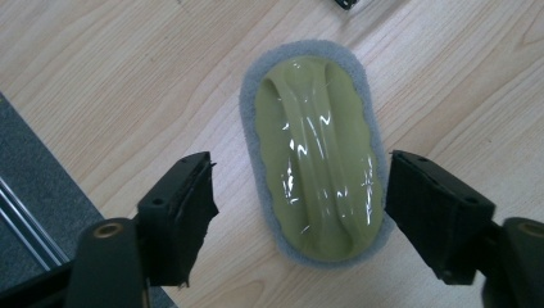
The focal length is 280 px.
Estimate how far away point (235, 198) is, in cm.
19.1
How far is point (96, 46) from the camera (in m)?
0.207
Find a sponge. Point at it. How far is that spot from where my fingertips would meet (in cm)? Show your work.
Where the fingertips would meet: pixel (295, 172), depth: about 11.4 cm
Sponge: pixel (311, 127), depth: about 14.1 cm
Forward = object depth - fingertip depth = 14.1 - 11.4 = 2.7 cm
Right of the fingertips: about 1.0 cm
Down from the fingertips: about -2.1 cm
Distance = sqrt(forward^2 + right^2 + down^2) = sqrt(2.7^2 + 1.0^2 + (-2.1)^2) = 3.6 cm
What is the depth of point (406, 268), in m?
0.176
